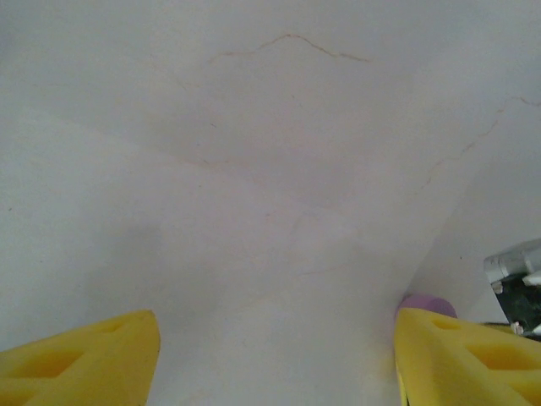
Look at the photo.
Taking depth into account, the bare desk near <254, 169> and the point at <381, 226> are 11 centimetres apart.
Taking depth into account, the point at <31, 40> and the point at <151, 321> are 17 centimetres apart.
Taking depth into account, the point at <133, 217> and the point at <309, 222> are 11 centimetres apart.
